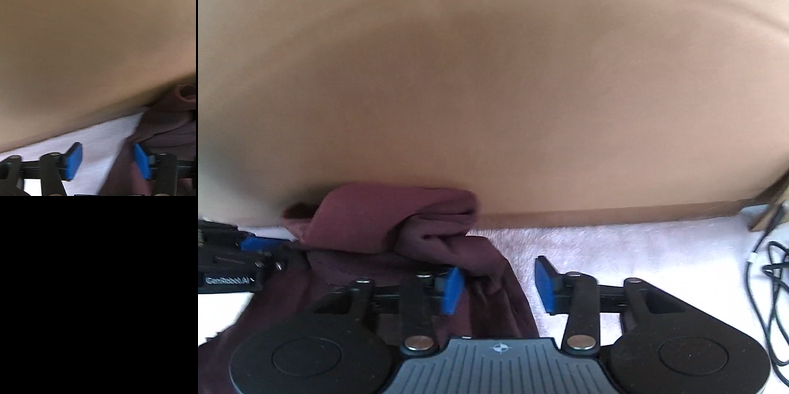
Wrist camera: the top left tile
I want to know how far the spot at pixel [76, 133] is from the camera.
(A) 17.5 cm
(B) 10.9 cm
A

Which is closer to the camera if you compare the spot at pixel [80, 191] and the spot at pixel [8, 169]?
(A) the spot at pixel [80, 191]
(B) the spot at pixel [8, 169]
B

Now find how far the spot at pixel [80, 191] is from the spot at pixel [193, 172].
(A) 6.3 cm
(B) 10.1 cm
B

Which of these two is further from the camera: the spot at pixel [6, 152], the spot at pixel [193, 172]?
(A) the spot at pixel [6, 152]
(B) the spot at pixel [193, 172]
A

